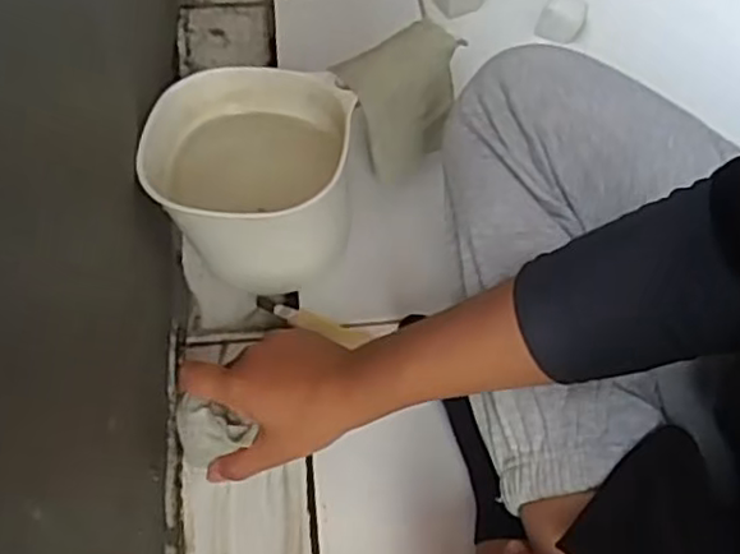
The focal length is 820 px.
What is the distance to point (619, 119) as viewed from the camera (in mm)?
497

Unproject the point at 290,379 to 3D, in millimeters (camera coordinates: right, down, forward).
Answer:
(-48, 62, 497)

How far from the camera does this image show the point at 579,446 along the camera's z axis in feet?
1.472

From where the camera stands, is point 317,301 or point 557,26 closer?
point 317,301

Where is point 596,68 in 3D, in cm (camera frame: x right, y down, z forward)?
(14.6, -13.5, 53.4)

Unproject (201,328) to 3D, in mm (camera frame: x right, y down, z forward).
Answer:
(-130, 40, 638)

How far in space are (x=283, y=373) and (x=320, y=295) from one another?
0.503ft

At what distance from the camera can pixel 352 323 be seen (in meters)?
0.632

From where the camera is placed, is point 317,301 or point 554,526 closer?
point 554,526

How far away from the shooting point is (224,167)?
2.131 feet

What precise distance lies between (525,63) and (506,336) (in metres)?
0.199

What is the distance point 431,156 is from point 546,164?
206mm

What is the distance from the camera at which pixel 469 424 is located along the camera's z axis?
521mm

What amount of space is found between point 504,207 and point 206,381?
0.214 meters

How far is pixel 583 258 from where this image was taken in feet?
1.370

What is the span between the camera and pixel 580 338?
0.416 metres

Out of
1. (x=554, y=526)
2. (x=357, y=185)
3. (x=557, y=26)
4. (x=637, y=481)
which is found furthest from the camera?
(x=557, y=26)

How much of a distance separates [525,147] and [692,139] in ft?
0.335

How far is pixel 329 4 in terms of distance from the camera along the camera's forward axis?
867 millimetres

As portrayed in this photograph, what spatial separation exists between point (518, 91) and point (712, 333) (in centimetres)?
21.5

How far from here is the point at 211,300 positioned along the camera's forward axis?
65.2 centimetres

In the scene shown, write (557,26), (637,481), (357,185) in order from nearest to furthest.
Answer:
(637,481) < (357,185) < (557,26)

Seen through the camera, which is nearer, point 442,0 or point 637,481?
point 637,481
